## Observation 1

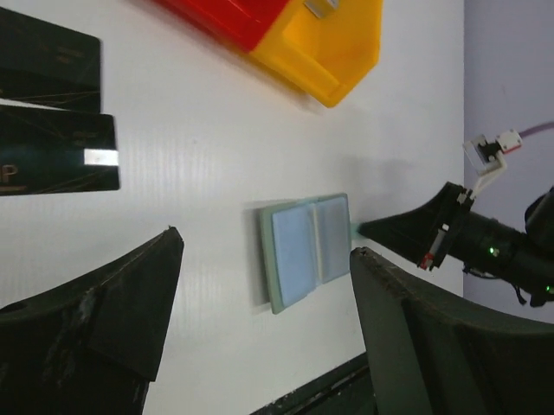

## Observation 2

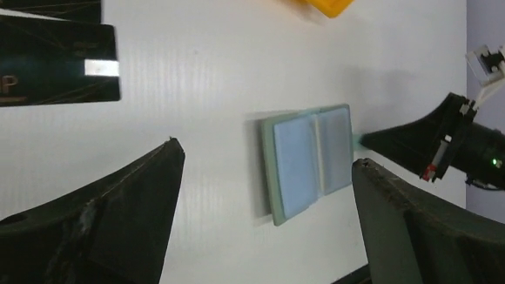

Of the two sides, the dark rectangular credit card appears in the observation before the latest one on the left.
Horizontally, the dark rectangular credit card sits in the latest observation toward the left.
